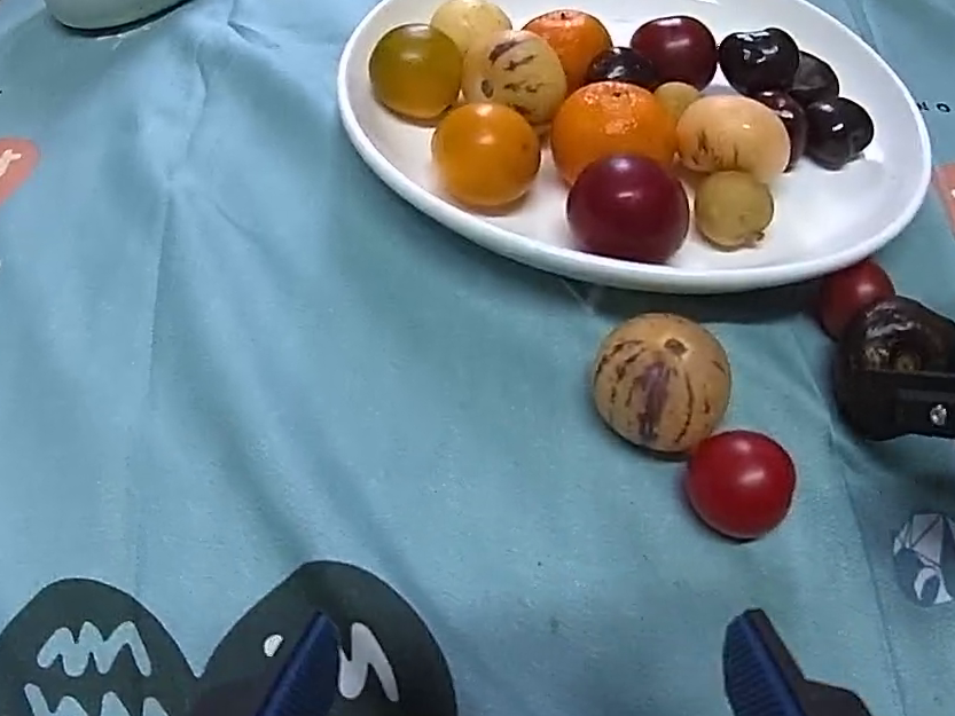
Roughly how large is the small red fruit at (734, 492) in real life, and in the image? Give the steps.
Actual span ~ 3.0 cm
Endpoints: (716, 529), (763, 435)
Span in the image = sqrt((763 - 716)**2 + (529 - 435)**2) = 105 px
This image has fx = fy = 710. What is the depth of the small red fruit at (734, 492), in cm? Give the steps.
Distance = focal length * actual span / span in the image = 710 * 3.0 / 105 = 20.3 cm
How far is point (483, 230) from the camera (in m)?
0.21
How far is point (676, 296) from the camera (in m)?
0.23
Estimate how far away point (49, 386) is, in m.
0.21
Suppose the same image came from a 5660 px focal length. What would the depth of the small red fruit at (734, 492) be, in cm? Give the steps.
Distance = focal length * actual span / span in the image = 5660 * 3.0 / 105 = 161.7 cm
